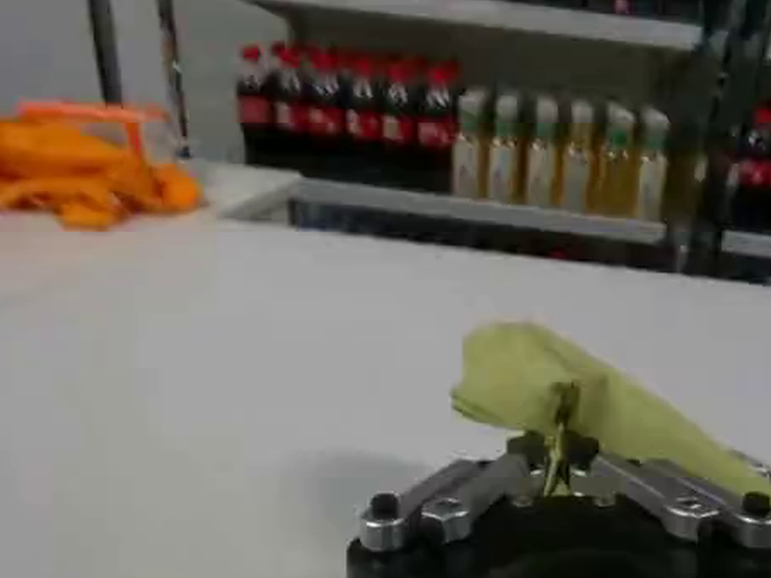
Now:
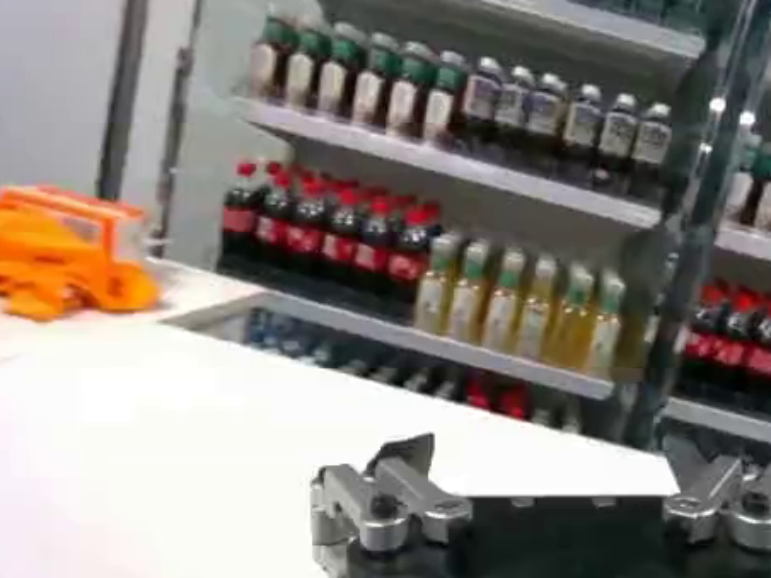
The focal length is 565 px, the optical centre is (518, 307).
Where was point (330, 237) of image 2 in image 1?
[352, 114]
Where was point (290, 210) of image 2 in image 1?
[306, 91]
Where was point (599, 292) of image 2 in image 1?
[641, 131]
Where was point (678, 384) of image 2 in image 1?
[732, 217]
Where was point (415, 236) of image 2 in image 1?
[439, 99]
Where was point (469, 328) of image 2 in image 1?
[511, 188]
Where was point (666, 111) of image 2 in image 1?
out of view
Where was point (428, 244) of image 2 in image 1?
[455, 106]
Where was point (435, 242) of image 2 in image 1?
[462, 103]
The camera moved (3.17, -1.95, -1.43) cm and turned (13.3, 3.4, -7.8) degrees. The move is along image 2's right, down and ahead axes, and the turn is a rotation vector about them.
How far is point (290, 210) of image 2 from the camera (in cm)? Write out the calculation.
Match in image 1: (306, 91)
Lens distortion: small
Without the rotation = (306, 91) rotated by (-13.3, -3.4, 7.8) degrees = (303, 201)
Parallax in x = 303 - 290 = 13 px
Pixels from centre = 303 - 518 = -215 px
Depth = (focal length * move right - pixels from centre * move ahead) / parallax = (565 * 3.17 - (-215) * (-1.43)) / 13 = (1791.05 - 307.45) / 13 = 1483.6 / 13 = 114.1 cm
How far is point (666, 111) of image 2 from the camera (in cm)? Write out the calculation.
Match in image 1: out of view, so can't triangulate
Depth ~ 111.5 cm
